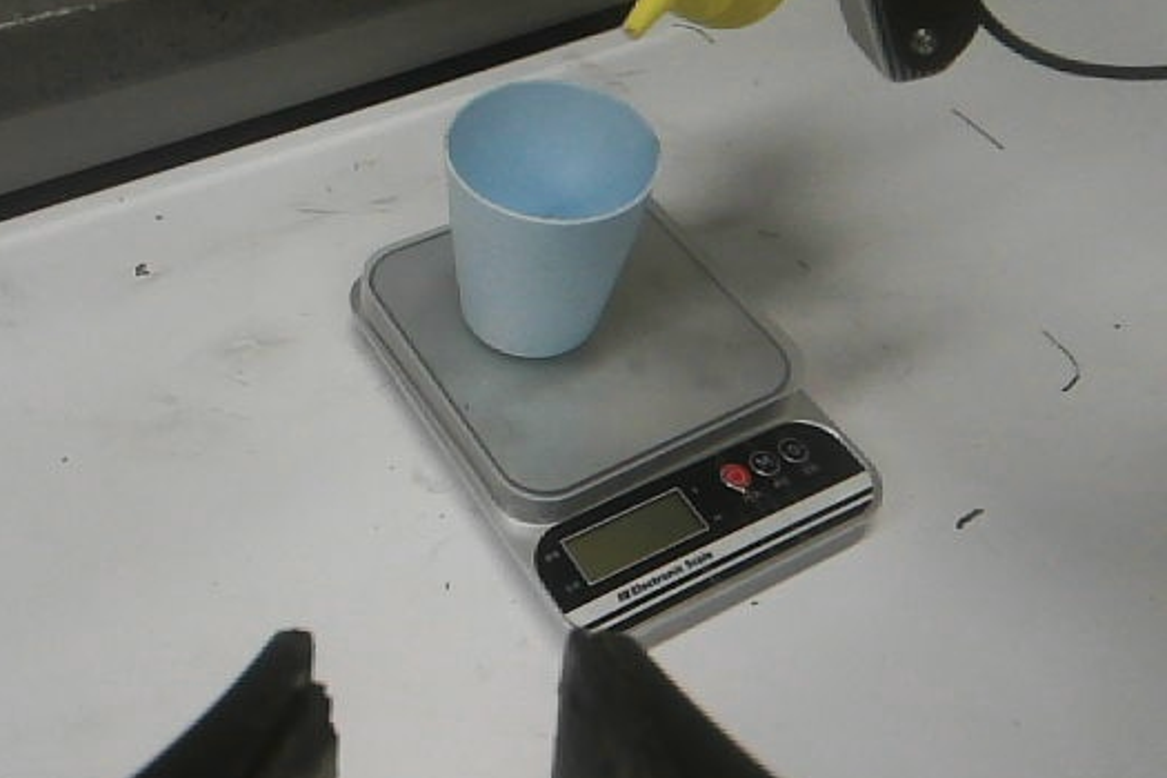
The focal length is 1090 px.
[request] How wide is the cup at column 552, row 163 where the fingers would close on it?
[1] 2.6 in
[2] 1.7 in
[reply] [1]
